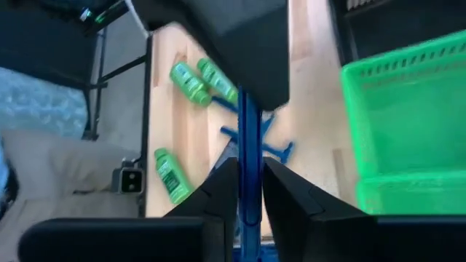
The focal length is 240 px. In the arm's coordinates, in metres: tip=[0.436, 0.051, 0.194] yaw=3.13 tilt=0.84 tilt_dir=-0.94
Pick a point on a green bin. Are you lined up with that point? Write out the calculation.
Green bin: pixel (405, 84)
Where the gripper would land if lowered vertically: (255, 171)
Error right in the image ≈ 0.078 m
Error up in the image ≈ 0.105 m
Image right, in the arm's axes = (cos(yaw), sin(yaw)) = (cos(3.13), sin(3.13)) = (-1.000, 0.012)
Image up, in the arm's axes = (-sin(yaw), cos(yaw)) = (-0.012, -1.000)
Move = error right * image right + error up * image up = 0.078 * (-1.000, 0.012) + 0.105 * (-0.012, -1.000) = (-0.079, -0.104) m
New position = tip + move = (0.436, 0.051) + (-0.079, -0.104) = (0.357, -0.053) m
Distance to move = sqrt((-0.079)^2 + (-0.104)^2) = 0.131 m
Lined up (within 0.02 m)? 0.131 >= 0.02, so no
